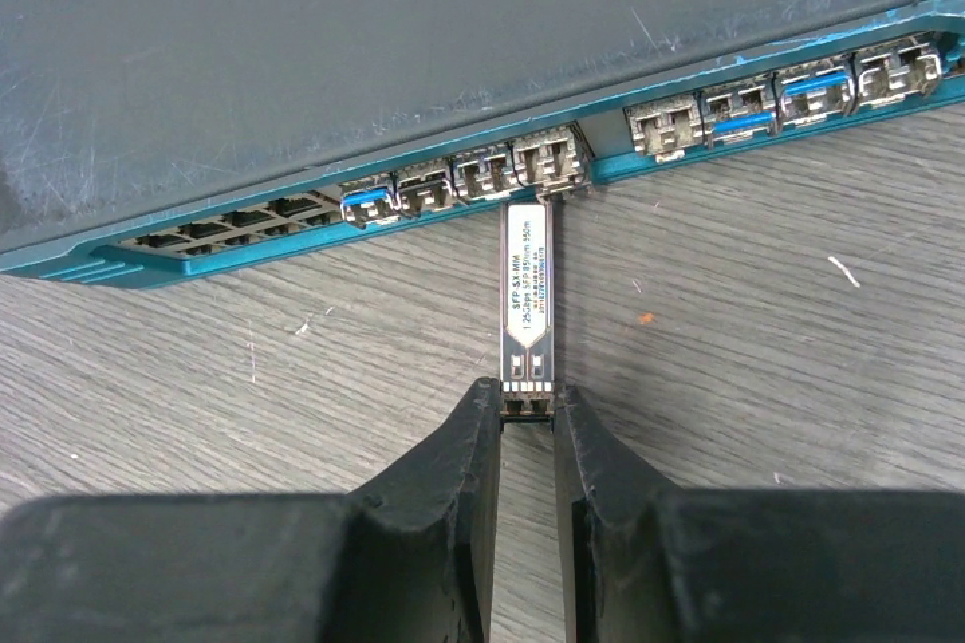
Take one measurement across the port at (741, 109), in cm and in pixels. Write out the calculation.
Actual size: about 1.4 cm
Opposite edges: (702, 118), (775, 103)
Size in pixels = sqrt((775 - 702)^2 + (118 - 103)^2) = 75 px
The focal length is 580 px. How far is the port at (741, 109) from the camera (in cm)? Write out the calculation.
Depth = focal length * actual size / size in pixels = 580 * 1.4 / 75 = 10.8 cm
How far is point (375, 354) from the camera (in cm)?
16.7
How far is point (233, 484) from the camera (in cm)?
17.7
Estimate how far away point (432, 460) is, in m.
0.09
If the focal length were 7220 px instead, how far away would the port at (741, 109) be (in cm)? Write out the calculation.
Depth = focal length * actual size / size in pixels = 7220 * 1.4 / 75 = 134.8 cm
